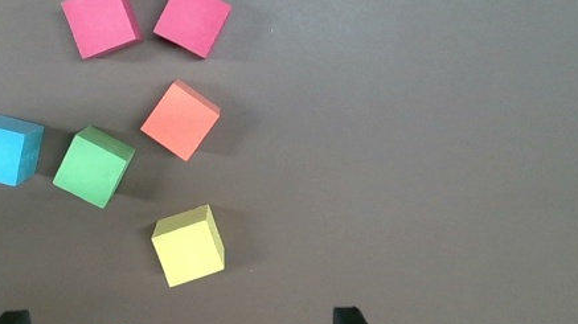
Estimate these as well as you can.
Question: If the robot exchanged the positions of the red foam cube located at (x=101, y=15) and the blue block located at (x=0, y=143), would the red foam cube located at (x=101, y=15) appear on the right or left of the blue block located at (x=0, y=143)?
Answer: Left

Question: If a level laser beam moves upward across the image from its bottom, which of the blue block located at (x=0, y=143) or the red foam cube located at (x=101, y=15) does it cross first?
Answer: The blue block

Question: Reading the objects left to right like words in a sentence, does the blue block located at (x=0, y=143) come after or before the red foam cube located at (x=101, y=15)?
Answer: Before

